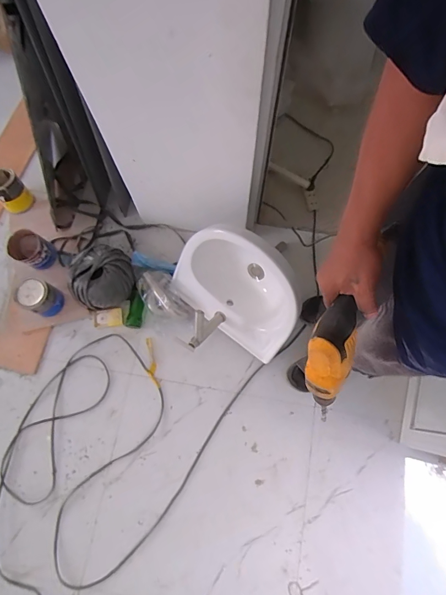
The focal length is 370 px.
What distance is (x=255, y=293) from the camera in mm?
1148

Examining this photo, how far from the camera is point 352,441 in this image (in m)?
1.12

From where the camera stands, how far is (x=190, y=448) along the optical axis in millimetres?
1123

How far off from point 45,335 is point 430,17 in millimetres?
1236

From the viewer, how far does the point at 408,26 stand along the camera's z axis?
0.31 m

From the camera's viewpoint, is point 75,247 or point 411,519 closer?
point 411,519

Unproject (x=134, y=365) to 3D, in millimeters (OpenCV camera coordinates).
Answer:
(-287, 220, 1195)

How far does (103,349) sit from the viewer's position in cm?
120.9

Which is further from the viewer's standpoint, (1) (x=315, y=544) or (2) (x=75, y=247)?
(2) (x=75, y=247)

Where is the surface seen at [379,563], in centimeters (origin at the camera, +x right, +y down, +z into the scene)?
(43.5, 73.8, 102.7)

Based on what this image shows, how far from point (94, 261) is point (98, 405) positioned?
1.481ft

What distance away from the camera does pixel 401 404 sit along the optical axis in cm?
114.1

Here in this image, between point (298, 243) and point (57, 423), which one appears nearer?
point (57, 423)

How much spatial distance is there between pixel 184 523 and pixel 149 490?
137mm

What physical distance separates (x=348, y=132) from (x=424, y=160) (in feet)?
4.20

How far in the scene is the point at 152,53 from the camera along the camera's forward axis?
0.67 m

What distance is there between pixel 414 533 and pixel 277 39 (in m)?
1.27

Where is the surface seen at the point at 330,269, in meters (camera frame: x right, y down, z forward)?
(0.149, -0.039, 0.514)

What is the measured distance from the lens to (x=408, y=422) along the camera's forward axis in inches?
43.36

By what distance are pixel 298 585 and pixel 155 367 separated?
2.381 feet

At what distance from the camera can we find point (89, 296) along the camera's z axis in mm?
1144
